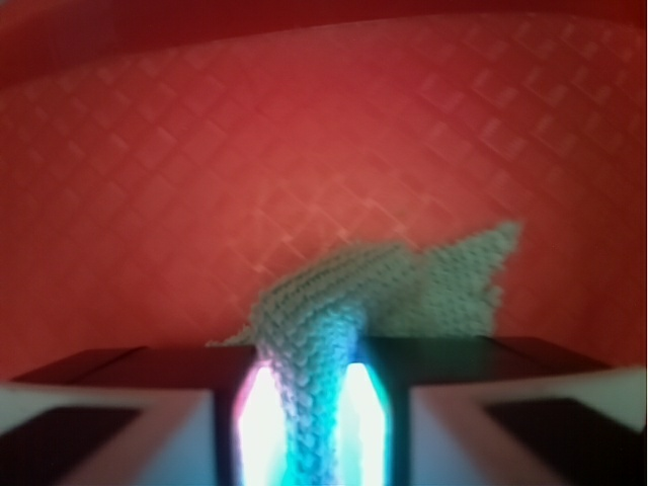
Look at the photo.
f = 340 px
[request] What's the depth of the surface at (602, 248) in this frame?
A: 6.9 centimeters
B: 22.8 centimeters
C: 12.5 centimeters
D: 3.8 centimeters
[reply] A
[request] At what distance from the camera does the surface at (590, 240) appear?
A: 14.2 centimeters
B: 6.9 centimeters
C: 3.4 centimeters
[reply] B
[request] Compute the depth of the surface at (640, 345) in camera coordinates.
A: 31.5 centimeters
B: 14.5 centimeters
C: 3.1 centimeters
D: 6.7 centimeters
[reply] D
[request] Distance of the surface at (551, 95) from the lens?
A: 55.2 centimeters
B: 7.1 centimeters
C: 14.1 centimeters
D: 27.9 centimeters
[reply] B
